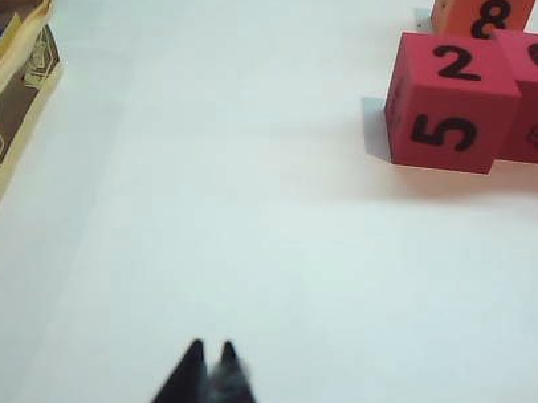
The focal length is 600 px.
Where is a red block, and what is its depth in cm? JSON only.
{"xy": [453, 94], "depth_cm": 28.4}
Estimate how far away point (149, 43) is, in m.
0.388
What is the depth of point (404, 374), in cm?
22.2
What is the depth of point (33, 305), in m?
0.232
